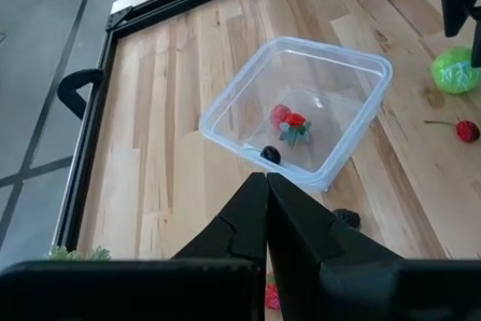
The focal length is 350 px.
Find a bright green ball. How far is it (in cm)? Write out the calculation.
Position in the image: (457, 78)
Edge pixels: (445, 52), (466, 91)
Span in pixels = sqrt((466 - 445)^2 + (91 - 52)^2) = 44 px
Physical span: about 4.6 cm
Depth = focal length * physical span / span in pixels = 350 * 4.6 / 44 = 36.6 cm
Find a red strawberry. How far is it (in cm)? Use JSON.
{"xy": [281, 111], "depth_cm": 44.6}
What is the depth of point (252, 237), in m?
0.065
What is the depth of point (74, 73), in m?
0.620
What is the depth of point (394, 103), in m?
0.402
